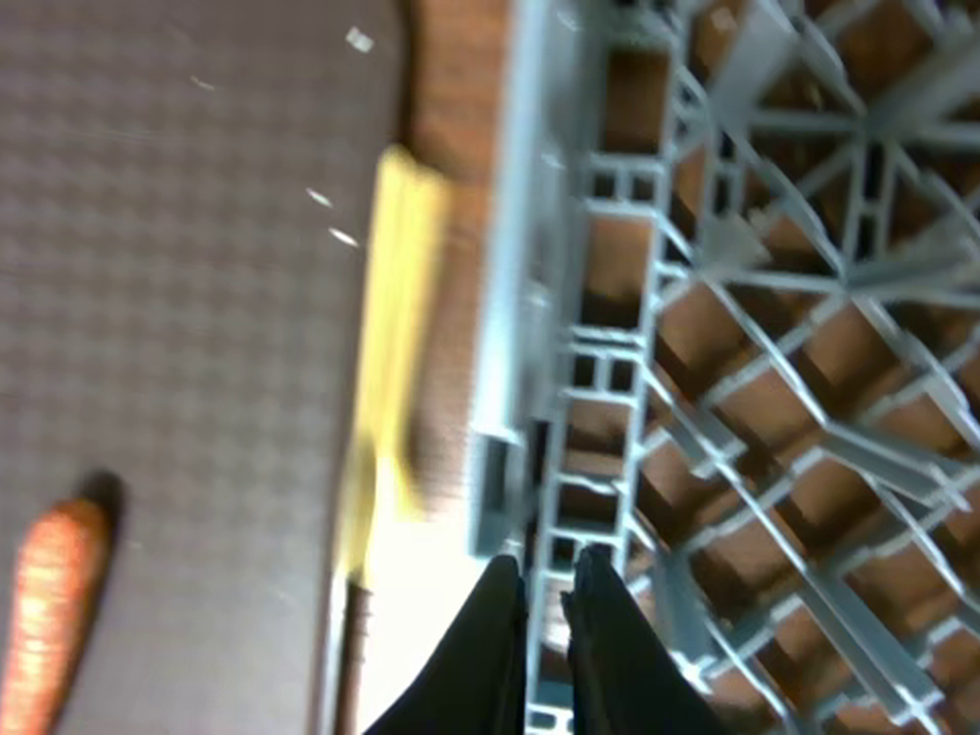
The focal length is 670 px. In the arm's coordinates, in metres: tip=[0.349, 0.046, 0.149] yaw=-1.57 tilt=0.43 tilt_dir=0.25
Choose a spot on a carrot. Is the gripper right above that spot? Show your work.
Carrot: pixel (66, 544)
Spot straight below the gripper: (582, 451)
Gap right in the picture: about -0.197 m
Gap up in the picture: about -0.038 m
Picture right, in the arm's axes = (cos(yaw), sin(yaw)) = (cos(-1.57), sin(-1.57)) = (0.001, -1.000)
Picture up, in the arm's axes = (-sin(yaw), cos(yaw)) = (1.000, 0.001)
Move = gap right * picture right + gap up * picture up = -0.197 * (0.001, -1.000) + (-0.038) * (1.000, 0.001) = (-0.038, 0.197) m
Goal = tip + move = (0.349, 0.046) + (-0.038, 0.197) = (0.311, 0.243) m
Length of the move = sqrt((-0.038)^2 + 0.197^2) = 0.201 m
Lined up (within 0.02 m)? 0.201 >= 0.02, so no
